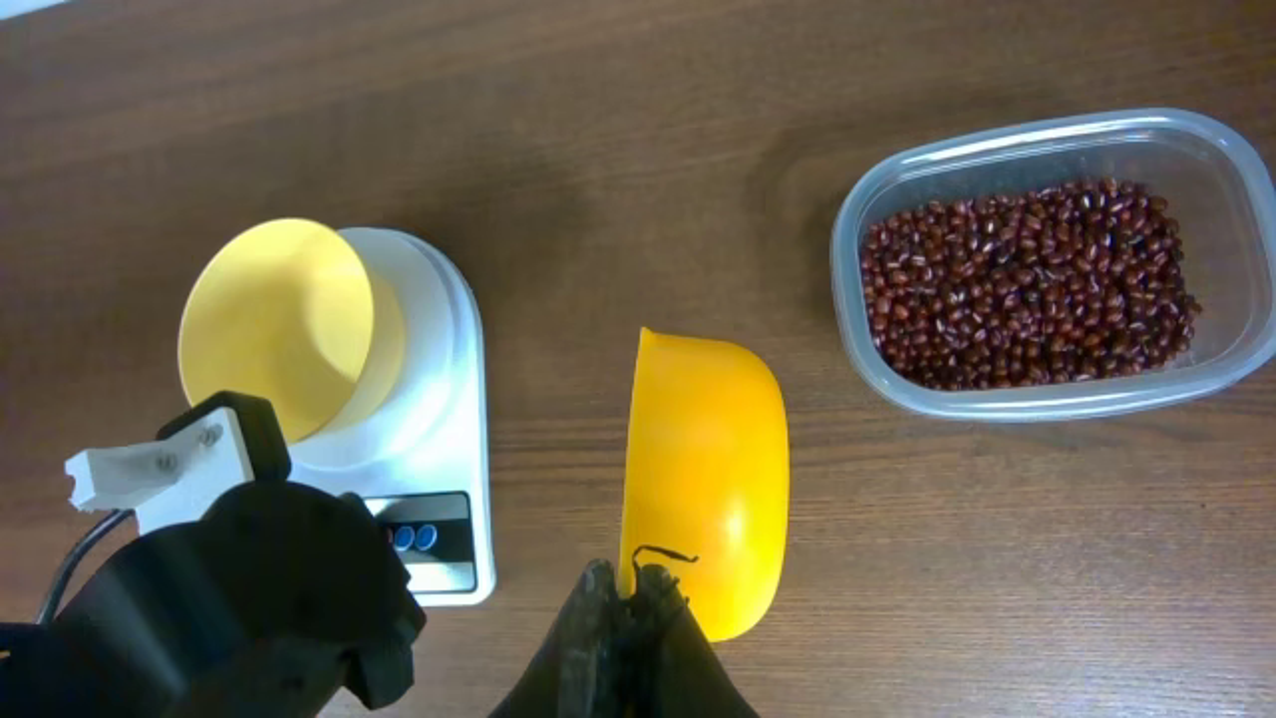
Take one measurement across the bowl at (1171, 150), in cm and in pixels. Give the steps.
Actual span ~ 12.3 cm
Edges: (1039, 123), (1076, 418)
Apparent span = sqrt((1076 - 1039)**2 + (418 - 123)**2) = 297 px
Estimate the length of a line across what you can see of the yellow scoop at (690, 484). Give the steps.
Actual span ~ 2.9 cm
Edges: (627, 481), (786, 491)
Apparent span = sqrt((786 - 627)**2 + (491 - 481)**2) = 159 px
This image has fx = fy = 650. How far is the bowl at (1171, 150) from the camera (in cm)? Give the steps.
Depth = focal length * actual span / apparent span = 650 * 12.3 / 297 = 26.9 cm
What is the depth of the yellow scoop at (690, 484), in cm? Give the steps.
Depth = focal length * actual span / apparent span = 650 * 2.9 / 159 = 11.9 cm
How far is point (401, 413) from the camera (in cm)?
35.6
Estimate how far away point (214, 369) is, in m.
0.347
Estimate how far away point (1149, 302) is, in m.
0.276
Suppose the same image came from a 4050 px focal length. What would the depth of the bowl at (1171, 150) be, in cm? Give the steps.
Depth = focal length * actual span / apparent span = 4050 * 12.3 / 297 = 167.7 cm
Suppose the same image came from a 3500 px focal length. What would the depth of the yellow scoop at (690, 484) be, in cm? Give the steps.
Depth = focal length * actual span / apparent span = 3500 * 2.9 / 159 = 63.8 cm
